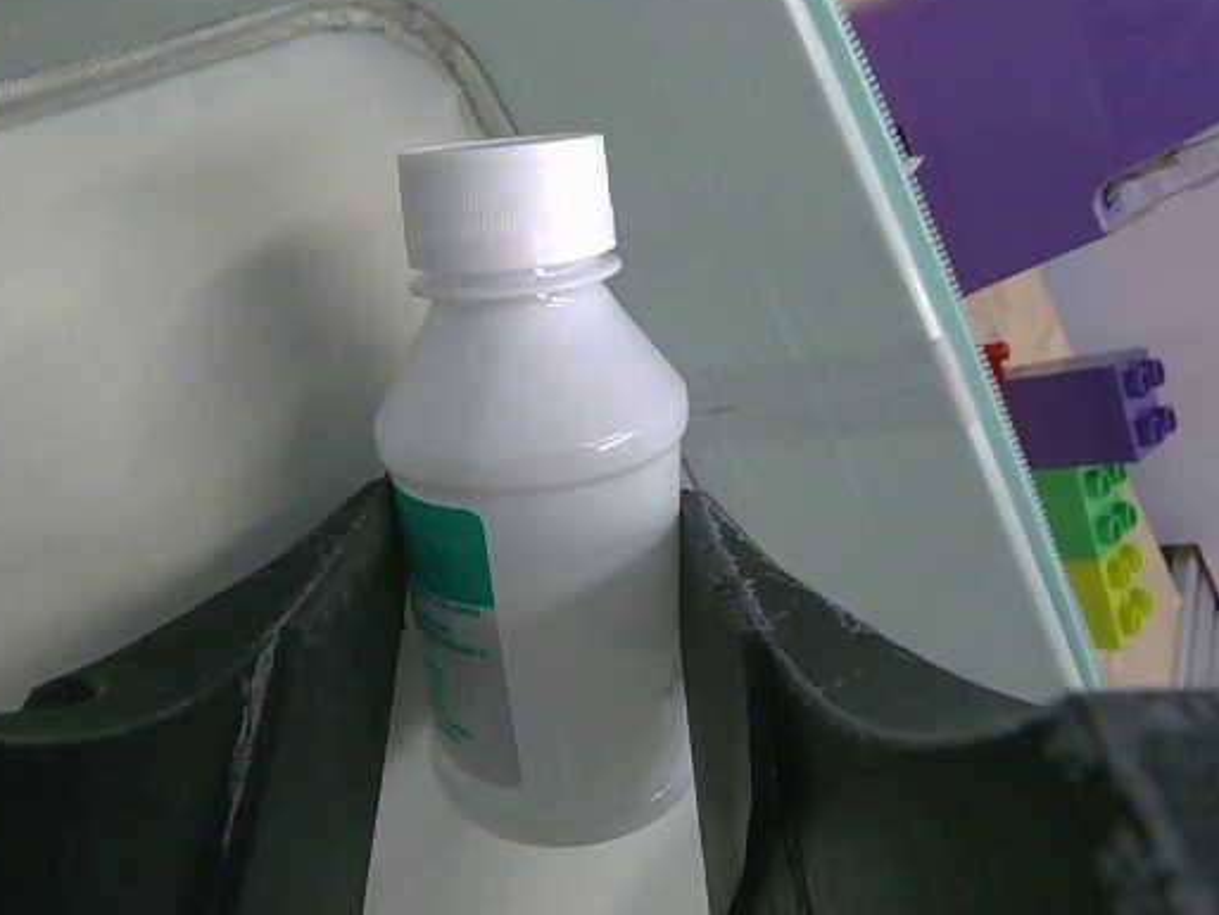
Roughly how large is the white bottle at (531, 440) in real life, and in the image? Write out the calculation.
Real span ≈ 9.8 cm
Edge pixels: (530, 139), (534, 842)
Span in the image = √((534 - 530)² + (842 - 139)²) = 703 px
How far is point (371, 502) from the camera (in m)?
0.13
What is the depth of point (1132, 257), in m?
0.44
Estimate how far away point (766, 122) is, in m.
0.16
